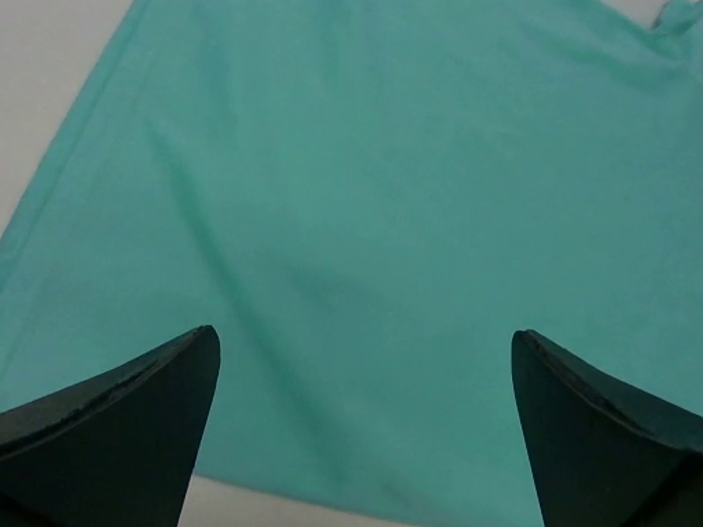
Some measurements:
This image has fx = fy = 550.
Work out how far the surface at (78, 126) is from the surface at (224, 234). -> approximately 8.8 cm
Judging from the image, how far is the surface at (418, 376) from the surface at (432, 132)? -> approximately 15.9 cm
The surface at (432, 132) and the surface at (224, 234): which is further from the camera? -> the surface at (432, 132)
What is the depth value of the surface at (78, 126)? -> approximately 27.7 cm
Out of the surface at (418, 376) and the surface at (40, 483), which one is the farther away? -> the surface at (418, 376)
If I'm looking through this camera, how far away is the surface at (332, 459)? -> approximately 27.5 cm
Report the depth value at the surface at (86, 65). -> approximately 28.7 cm
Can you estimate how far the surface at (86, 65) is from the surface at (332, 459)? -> approximately 23.8 cm
